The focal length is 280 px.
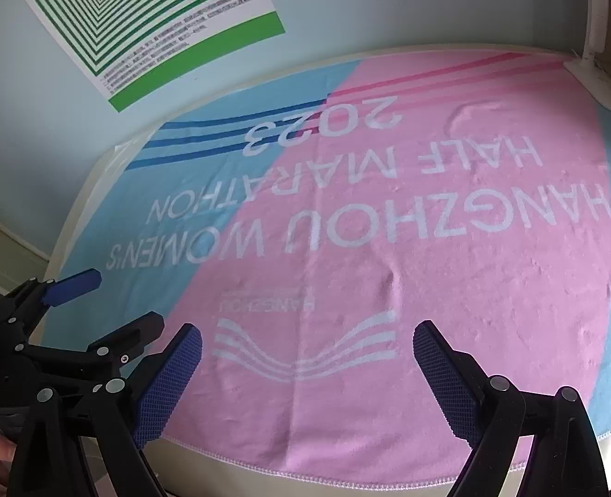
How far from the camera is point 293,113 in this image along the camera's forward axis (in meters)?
0.388

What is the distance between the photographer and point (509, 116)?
10.22 inches

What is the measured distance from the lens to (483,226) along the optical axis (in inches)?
8.57

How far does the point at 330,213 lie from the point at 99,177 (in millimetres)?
668

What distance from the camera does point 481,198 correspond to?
9.04 inches

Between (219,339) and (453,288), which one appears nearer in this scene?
(453,288)

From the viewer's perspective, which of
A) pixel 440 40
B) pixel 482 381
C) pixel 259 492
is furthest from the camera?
pixel 440 40

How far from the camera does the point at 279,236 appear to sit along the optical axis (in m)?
0.288

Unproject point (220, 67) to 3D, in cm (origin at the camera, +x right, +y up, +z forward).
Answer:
(-17.9, 38.3, 49.1)

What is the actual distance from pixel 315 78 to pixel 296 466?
0.529 meters

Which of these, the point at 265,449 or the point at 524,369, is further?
the point at 265,449

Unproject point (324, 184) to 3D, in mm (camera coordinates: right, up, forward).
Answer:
(20, 69, 301)

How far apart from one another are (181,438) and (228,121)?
46.8cm

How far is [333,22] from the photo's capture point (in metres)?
0.397

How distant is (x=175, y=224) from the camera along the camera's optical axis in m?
0.360

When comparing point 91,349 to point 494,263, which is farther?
point 494,263

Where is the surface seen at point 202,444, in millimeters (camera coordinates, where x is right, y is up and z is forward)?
(-98, -185, 208)

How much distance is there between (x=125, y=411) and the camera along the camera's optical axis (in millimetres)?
60

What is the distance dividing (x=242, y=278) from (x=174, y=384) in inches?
7.77

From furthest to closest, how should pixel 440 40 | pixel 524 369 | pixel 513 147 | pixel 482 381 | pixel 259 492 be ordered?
pixel 440 40 > pixel 513 147 > pixel 259 492 > pixel 524 369 > pixel 482 381

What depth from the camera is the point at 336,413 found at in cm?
19.1

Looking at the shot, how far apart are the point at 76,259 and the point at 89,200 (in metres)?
0.188

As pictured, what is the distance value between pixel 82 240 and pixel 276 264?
49.2cm
